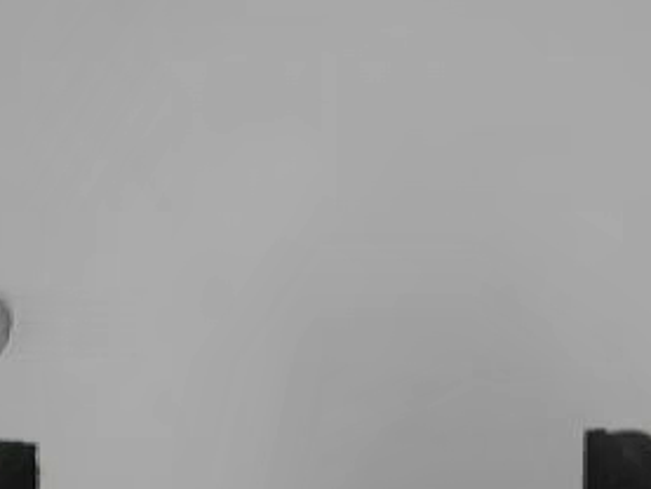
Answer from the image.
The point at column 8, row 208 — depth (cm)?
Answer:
Around 45.4 centimetres.
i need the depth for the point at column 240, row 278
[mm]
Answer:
I'd estimate 438 millimetres.
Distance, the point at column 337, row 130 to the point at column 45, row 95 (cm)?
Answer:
My estimate is 12.5 centimetres.
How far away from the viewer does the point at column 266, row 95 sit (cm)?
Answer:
Maybe 49.8 centimetres.
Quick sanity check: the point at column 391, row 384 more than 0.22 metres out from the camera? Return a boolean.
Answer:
True
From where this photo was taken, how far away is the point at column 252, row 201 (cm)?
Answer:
Roughly 46.2 centimetres.
